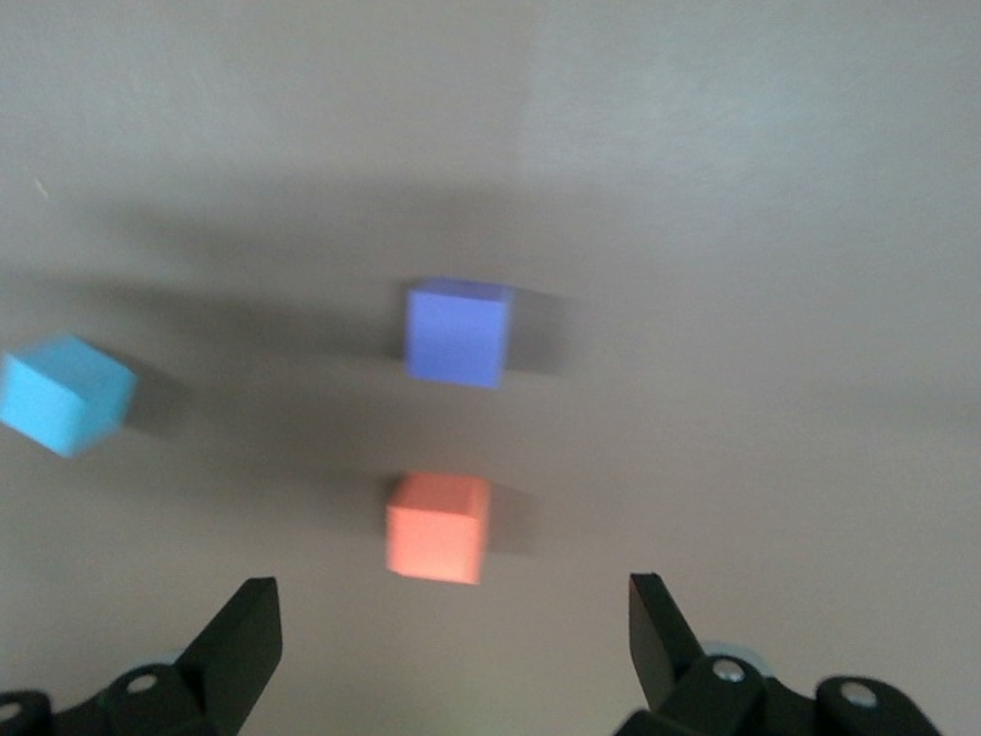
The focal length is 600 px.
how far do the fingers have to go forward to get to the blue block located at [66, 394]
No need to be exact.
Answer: I'd say 30 cm.
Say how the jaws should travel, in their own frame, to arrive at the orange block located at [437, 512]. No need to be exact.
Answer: It's 3 cm to the left, 8 cm down and 28 cm forward in the gripper's frame.
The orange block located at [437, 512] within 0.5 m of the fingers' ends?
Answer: yes
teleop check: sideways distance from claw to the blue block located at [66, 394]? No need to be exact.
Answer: About 32 cm to the left, I think.
